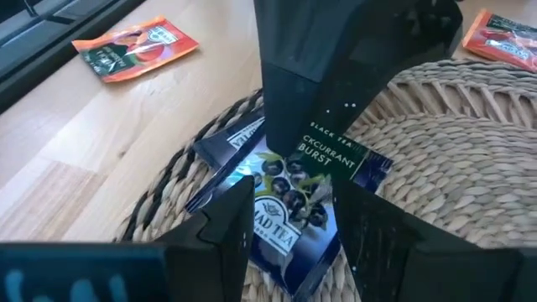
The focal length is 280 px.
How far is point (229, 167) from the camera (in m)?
0.138
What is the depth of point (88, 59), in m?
0.197
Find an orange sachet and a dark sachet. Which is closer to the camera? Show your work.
Orange sachet: pixel (131, 50), depth ≈ 20.5 cm
Dark sachet: pixel (295, 242), depth ≈ 11.6 cm
Comparison: 11.6 < 20.5
Answer: dark sachet
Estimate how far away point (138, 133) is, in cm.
16.0
